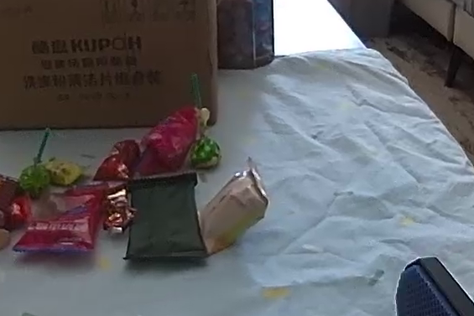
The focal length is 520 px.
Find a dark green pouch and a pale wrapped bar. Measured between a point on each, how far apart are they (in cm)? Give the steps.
Dark green pouch: at (166, 221), depth ≈ 34.6 cm
Pale wrapped bar: at (235, 217), depth ≈ 32.4 cm
Gap in the image plane ≈ 4.5 cm
Depth gap = 34.6 - 32.4 = 2.2 cm
Straight-line distance = √(gap in the image plane² + depth gap²) = √(4.5² + 2.2²) = 5.0 cm
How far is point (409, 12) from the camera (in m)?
1.860
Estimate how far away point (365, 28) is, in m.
1.849
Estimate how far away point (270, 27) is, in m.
0.606
